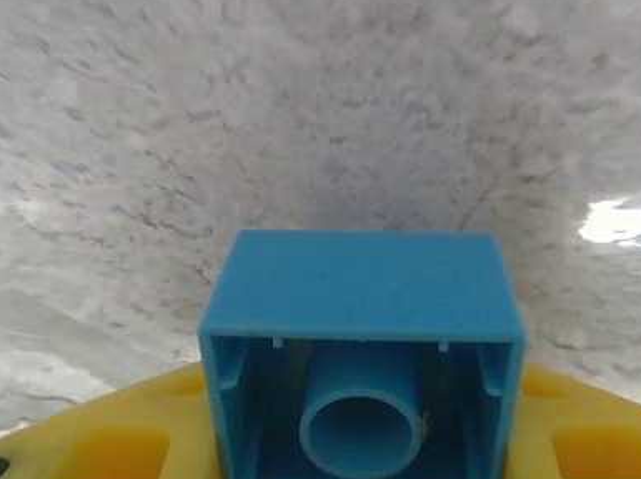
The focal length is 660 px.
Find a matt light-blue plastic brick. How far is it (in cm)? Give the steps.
Location: (363, 353)
Endpoints: (208, 390), (516, 390)
Size in the image = 516 - 208 = 308 px
True size ≈ 2.9 cm
Distance from the camera = focal length * true size / size in the image = 660 * 2.9 / 308 = 6.2 cm
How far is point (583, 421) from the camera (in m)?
0.07
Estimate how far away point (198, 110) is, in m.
0.10
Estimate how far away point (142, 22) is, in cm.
9.7
